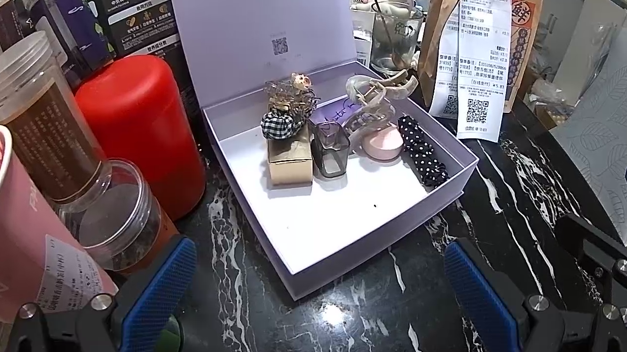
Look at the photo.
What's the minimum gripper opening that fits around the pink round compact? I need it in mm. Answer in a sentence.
The real-world width of the pink round compact is close to 46 millimetres.
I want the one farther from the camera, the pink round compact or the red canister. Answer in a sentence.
Checking the pink round compact against the red canister, the farther from the camera turns out to be the pink round compact.
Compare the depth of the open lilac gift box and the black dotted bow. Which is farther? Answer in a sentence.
Of the open lilac gift box and the black dotted bow, the one sitting further away is the black dotted bow.
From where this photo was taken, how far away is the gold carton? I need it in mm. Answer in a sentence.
From the lens, the gold carton is about 298 millimetres away.
